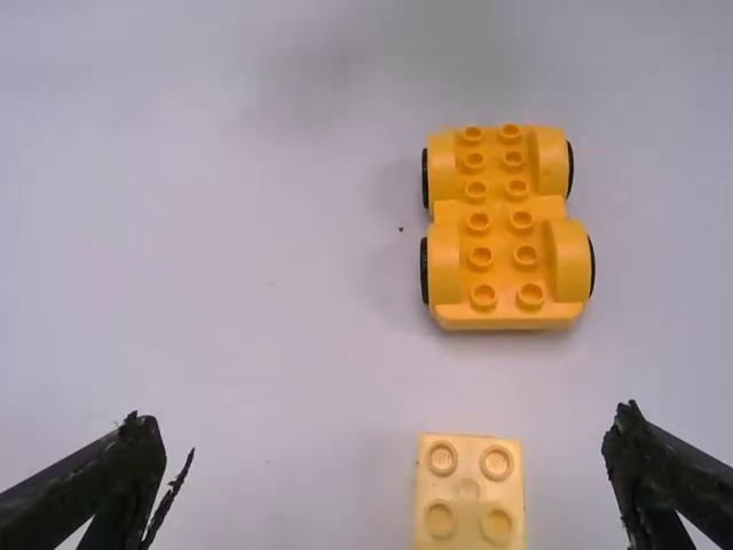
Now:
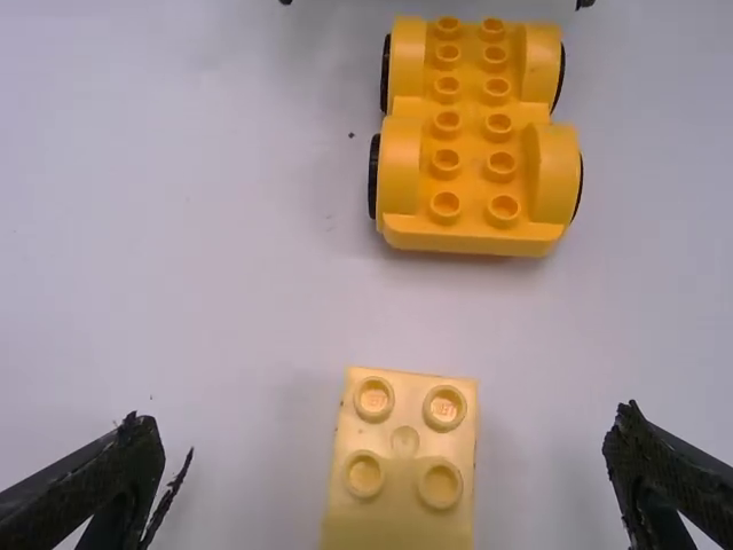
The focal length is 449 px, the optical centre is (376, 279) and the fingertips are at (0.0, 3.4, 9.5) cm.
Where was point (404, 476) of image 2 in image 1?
[470, 519]
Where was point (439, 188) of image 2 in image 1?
[477, 281]
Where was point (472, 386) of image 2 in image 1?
[518, 445]
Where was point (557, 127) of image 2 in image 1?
[568, 222]
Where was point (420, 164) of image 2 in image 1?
[460, 261]
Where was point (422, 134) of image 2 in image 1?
[459, 234]
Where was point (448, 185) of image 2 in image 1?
[484, 277]
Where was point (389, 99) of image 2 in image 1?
[430, 203]
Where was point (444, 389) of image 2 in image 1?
[496, 448]
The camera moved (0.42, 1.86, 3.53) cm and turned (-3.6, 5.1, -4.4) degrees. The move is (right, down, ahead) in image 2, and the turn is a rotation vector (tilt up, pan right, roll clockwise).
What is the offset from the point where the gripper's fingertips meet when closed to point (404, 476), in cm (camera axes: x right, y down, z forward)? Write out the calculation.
In image 1: (470, 519)
Lens distortion: small
Without the rotation = (470, 519) rotated by (3.6, -5.1, 4.4) degrees = (410, 486)
Disparity in y = 486 - 476 = 10 px
Pixels from centre = 486 - 279 = 207 px
Depth = (focal length · move down - pixels from centre · move ahead) / disparity = (449 · 1.86 - 207 · 3.53) / 10 = (835.14 - 730.71) / 10 = 104.43 / 10 = 10.4 cm
Right of the camera = (x - centre x) · depth / focal length = (404 - 376) · 10.4 / 449 = 0.6 cm
Down from the camera = (y - centre y) · depth / focal length = (476 - 279) · 10.4 / 449 = 4.6 cm
From the fingertips = (right, down, depth) - fingertips = (0.6, 4.6, 10.4) - (0.0, 3.4, 9.5) = (0.6, 1.2, 0.9) cm
Between the fingers? maybe
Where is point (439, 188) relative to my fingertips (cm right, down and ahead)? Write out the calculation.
In image 1: (477, 281)
Lens distortion: small
Without the rotation = (477, 281) rotated by (3.6, -5.1, 4.4) degrees = (436, 259)
Disparity in y = 259 - 188 = 71 px
Pixels from centre = 259 - 279 = -20 px
Depth = (focal length · move down - pixels from centre · move ahead) / disparity = (449 · 1.86 - (-20) · 3.53) / 71 = (835.14 - (-70.6)) / 71 = 905.74 / 71 = 12.8 cm
Right of the camera = (x - centre x) · depth / focal length = (439 - 376) · 12.8 / 449 = 1.8 cm
Down from the camera = (y - centre y) · depth / focal length = (188 - 279) · 12.8 / 449 = -2.6 cm
From the fingertips = (right, down, depth) - fingertips = (1.8, -2.6, 12.8) - (0.0, 3.4, 9.5) = (1.8, -6.0, 3.3) cm
Between the fingers? no
